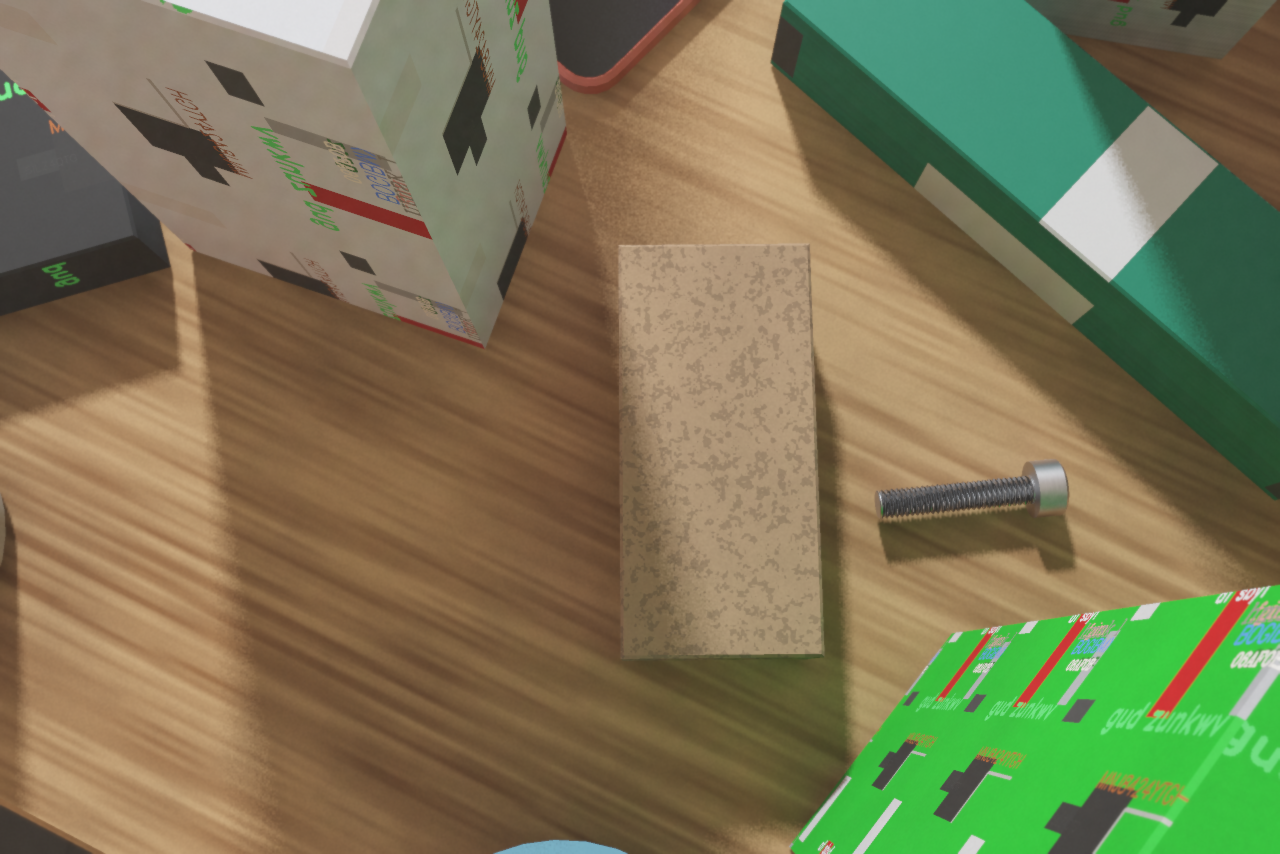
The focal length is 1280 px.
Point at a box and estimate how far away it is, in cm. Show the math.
Pixel: (718, 454)
Opposite edges: (719, 244), (722, 659)
Size in the image = √((722 - 719)² + (659 - 244)²) = 415 px
Physical size ≈ 10.4 cm
Distance from the camera = focal length · physical size / size in the image = 1280 · 10.4 / 415 = 32.1 cm
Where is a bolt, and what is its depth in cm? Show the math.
Pixel: (1027, 489)
Opposite edges: (875, 504), (1068, 486)
Size in the image = √((1068 - 875)² + (504 - 486)²) = 194 px
Physical size ≈ 5.0 cm
Distance from the camera = focal length · physical size / size in the image = 1280 · 5.0 / 194 = 33.0 cm
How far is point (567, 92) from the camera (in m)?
0.373
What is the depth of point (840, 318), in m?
0.360
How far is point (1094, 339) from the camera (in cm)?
35.5
